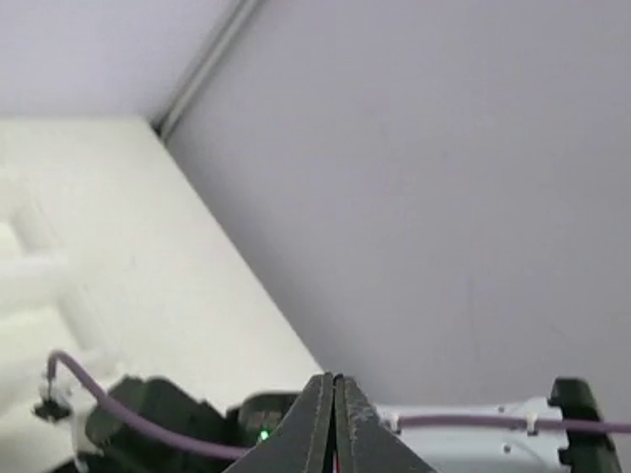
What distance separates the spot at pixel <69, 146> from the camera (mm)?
Around 950 mm.
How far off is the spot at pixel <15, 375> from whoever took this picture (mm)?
Around 609 mm.
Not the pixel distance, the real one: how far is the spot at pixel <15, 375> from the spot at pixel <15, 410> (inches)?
Around 2.3 in.
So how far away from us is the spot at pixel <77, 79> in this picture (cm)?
Around 93.3 cm.
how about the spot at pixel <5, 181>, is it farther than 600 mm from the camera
Yes.
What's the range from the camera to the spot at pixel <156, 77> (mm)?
Around 1045 mm.
